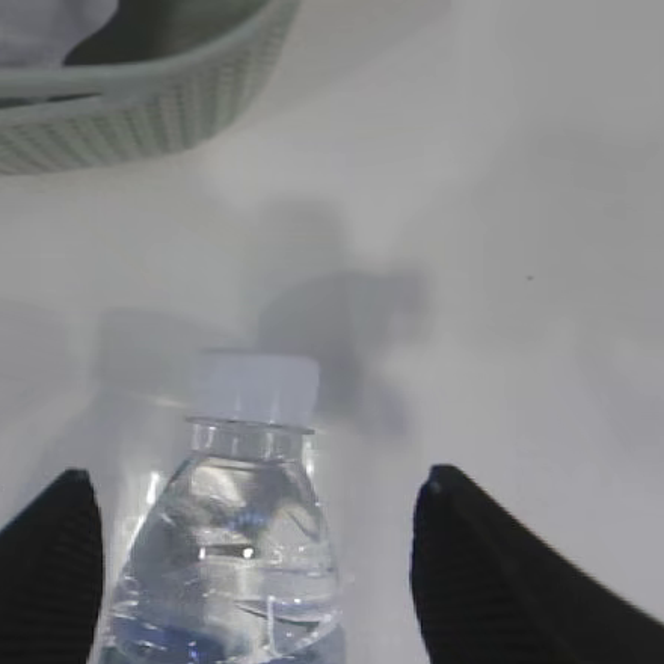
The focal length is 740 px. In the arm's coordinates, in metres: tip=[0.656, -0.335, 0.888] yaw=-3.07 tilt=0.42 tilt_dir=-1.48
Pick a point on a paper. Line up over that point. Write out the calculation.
Paper: pixel (3, 30)
Where the gripper would land: (251, 437)
Offset right in the picture ≈ -0.060 m
Offset up in the picture ≈ 0.100 m
Picture right, in the arm's axes = (cos(yaw), sin(yaw)) = (cos(-3.07), sin(-3.07)) = (-0.997, -0.072)
Picture up, in the arm's axes = (-sin(yaw), cos(yaw)) = (0.072, -0.997)
Move = offset right × picture right + offset up × picture up = -0.060 × (-0.997, -0.072) + 0.100 × (0.072, -0.997) = (0.067, -0.095) m
New position = tip + move = (0.656, -0.335) + (0.067, -0.095) = (0.723, -0.430) m
Distance to move = √(0.067² + (-0.095)²) = 0.116 m
Lined up before the move (within 0.02 m)? 0.116 ≥ 0.02, so no
